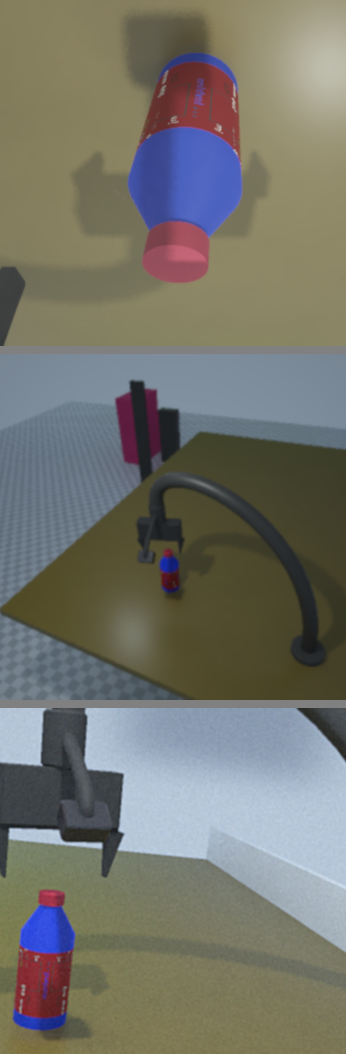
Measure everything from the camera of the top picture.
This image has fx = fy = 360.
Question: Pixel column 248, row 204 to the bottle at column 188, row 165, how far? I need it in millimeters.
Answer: The distance is about 197 millimeters.

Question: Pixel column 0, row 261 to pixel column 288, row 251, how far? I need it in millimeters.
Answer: The distance is about 357 millimeters.

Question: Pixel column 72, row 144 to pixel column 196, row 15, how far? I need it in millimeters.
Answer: The distance is about 159 millimeters.

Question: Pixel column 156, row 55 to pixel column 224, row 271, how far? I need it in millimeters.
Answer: The distance is about 283 millimeters.

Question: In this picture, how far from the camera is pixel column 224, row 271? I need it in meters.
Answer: Around 0.437 meters.

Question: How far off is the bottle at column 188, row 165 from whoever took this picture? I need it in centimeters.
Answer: 17.2 centimeters.

